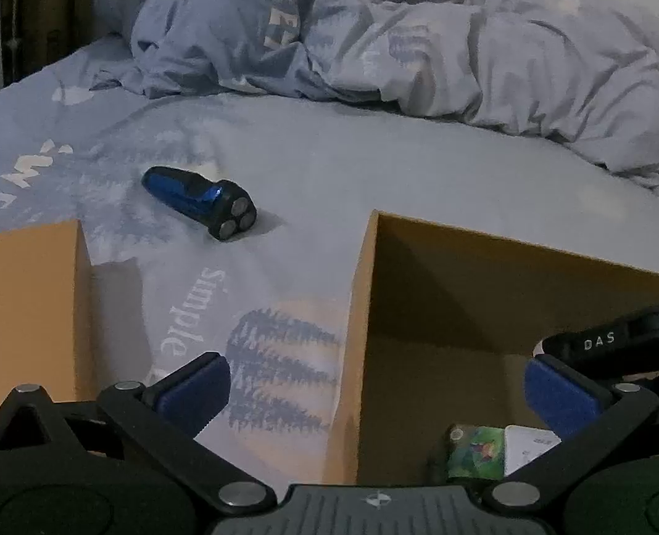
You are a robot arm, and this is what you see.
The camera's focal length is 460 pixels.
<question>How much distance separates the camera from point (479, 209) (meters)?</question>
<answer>0.567</answer>
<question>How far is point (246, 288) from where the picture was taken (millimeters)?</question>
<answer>394</answer>
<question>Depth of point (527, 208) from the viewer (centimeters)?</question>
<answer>59.8</answer>
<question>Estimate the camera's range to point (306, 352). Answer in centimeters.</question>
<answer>34.7</answer>
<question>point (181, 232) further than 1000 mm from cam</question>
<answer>no</answer>
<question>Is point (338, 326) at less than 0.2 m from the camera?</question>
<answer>no</answer>
